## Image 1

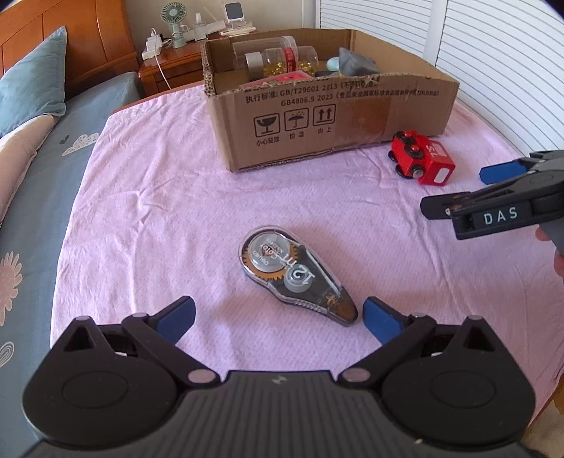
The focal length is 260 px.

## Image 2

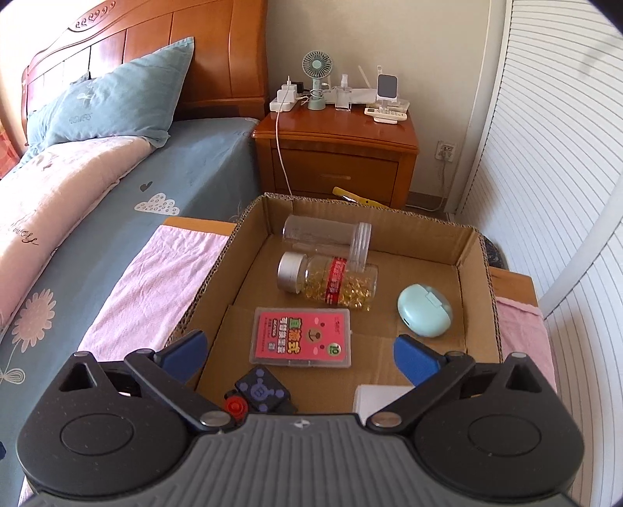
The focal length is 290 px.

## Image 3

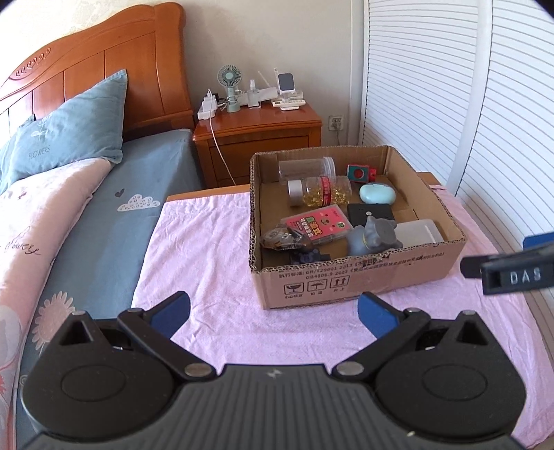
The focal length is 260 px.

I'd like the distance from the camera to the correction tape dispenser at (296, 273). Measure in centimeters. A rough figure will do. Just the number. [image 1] 16
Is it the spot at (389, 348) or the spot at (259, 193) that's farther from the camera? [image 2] spot at (259, 193)
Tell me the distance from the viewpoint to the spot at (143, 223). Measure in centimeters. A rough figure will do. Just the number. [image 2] 56
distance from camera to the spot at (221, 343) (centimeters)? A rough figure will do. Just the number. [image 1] 15
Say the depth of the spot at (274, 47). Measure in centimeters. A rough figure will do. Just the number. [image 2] 86
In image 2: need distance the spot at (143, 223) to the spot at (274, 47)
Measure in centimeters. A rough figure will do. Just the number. 83
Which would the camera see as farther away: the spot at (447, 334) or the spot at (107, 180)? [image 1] spot at (107, 180)
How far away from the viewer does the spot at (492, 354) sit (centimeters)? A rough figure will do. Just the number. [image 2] 19
